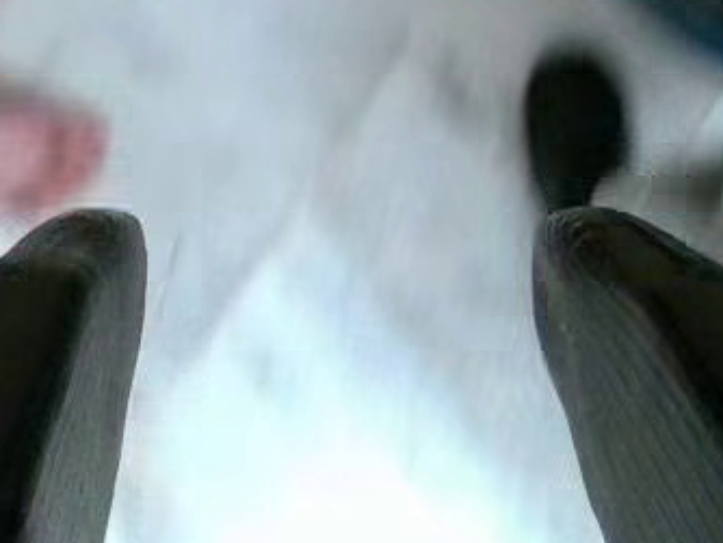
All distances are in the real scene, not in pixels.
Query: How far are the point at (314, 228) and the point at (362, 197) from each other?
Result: 4.2 centimeters
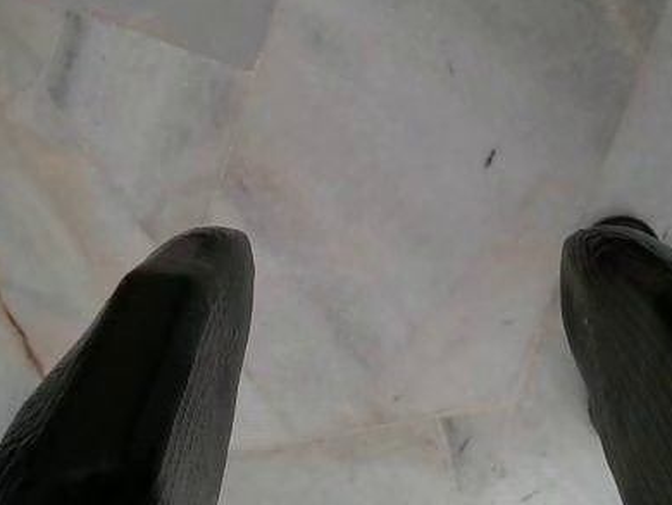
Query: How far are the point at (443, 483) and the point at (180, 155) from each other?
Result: 40.4 centimeters
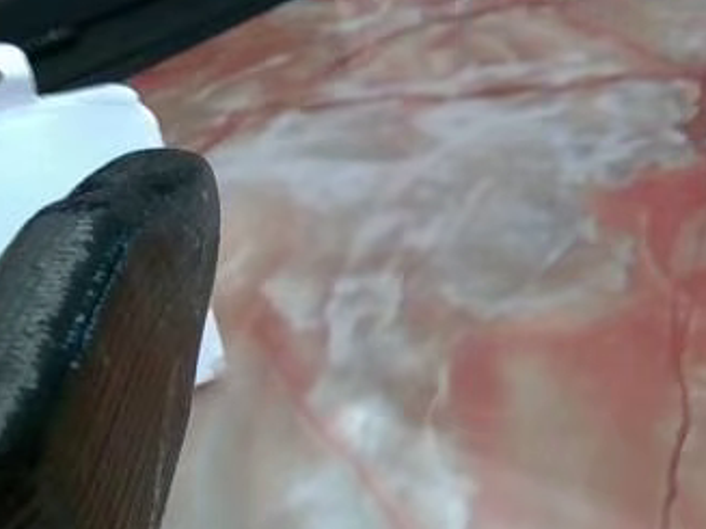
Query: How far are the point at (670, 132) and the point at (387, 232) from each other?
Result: 12.7 centimeters
